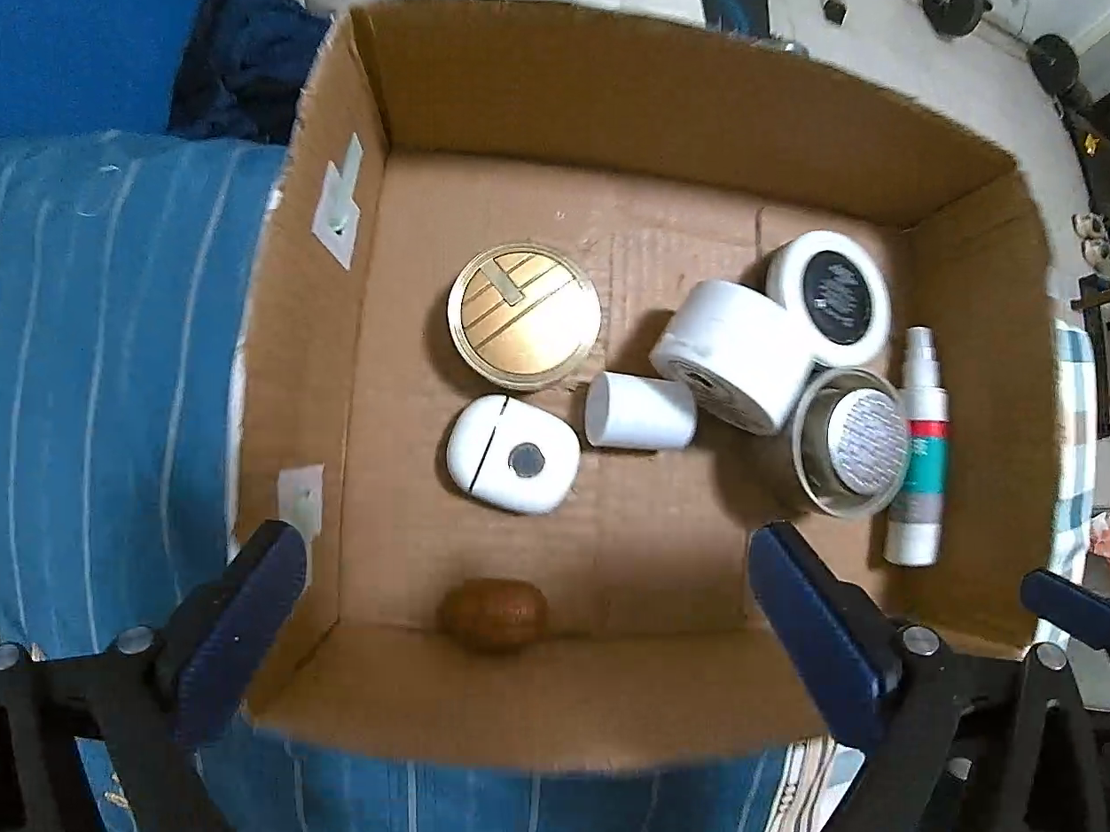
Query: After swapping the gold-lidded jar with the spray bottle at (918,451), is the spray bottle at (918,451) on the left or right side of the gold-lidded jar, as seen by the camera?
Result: left
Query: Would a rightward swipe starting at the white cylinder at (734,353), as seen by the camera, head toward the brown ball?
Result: no
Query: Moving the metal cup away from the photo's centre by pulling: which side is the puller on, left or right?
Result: right
